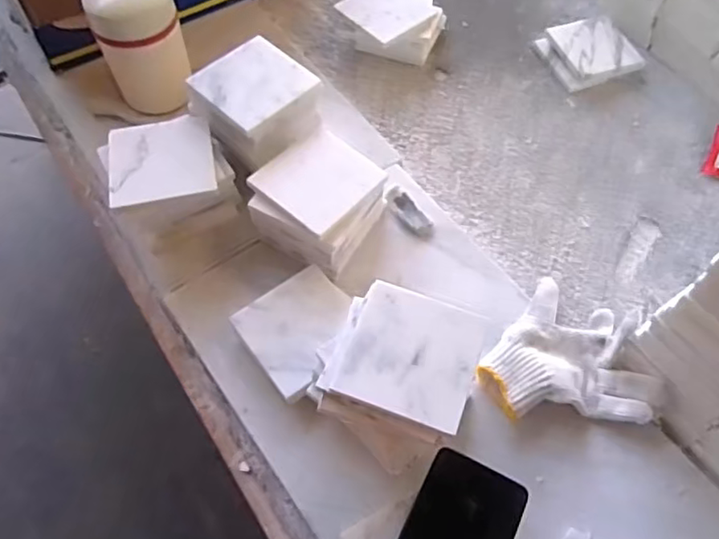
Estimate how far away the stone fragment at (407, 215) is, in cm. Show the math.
Opposite edges: (389, 190), (429, 237)
Physical span: about 7.1 cm
Apparent span = sqrt((429 - 389)^2 + (237 - 190)^2) = 62 px
Focal length: about 620 px
Distance = focal length * physical span / apparent span = 620 * 7.1 / 62 = 71.0 cm
